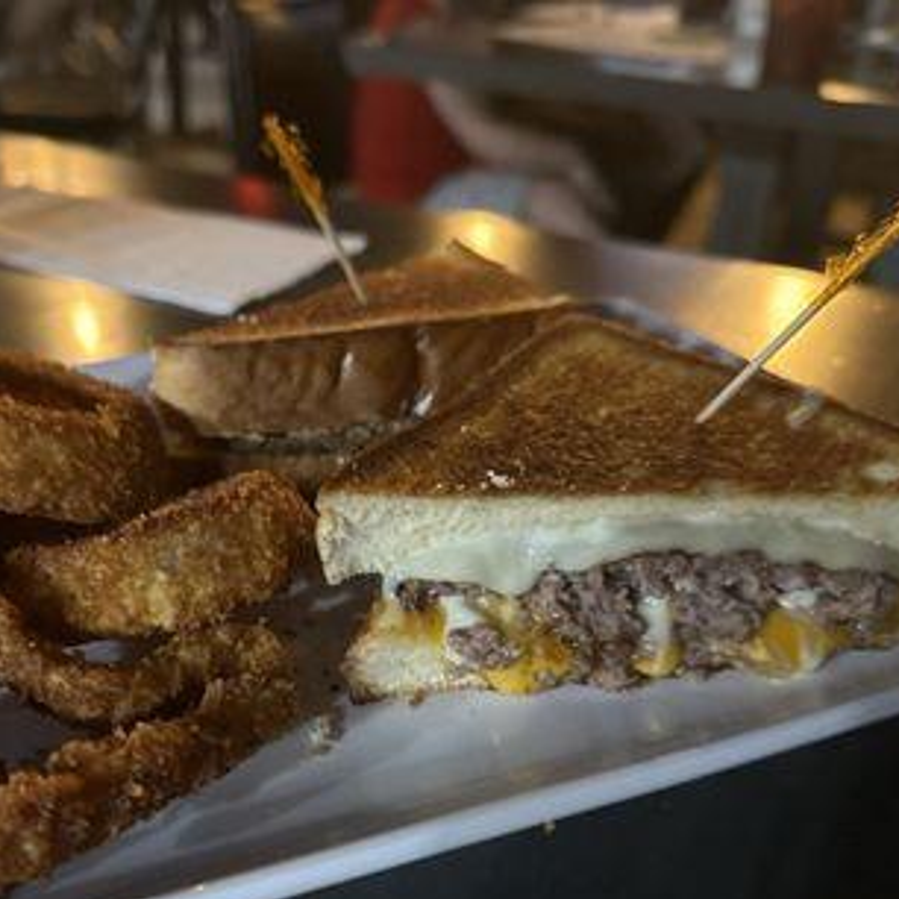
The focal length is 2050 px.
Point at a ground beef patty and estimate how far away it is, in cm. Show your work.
Position in the image: (691, 606)
Endpoints: (403, 606), (897, 594)
Apparent span = sqrt((897 - 403)^2 + (606 - 594)^2) = 494 px
Real span ≈ 9.6 cm
Depth = focal length * real span / apparent span = 2050 * 9.6 / 494 = 39.8 cm
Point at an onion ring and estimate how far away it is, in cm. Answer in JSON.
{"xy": [22, 803], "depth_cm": 34.1}
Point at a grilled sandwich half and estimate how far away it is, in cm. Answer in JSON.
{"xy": [653, 527], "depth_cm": 39.8}
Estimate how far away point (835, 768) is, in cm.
37.8
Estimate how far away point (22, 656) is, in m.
0.370
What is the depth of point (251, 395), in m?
0.463
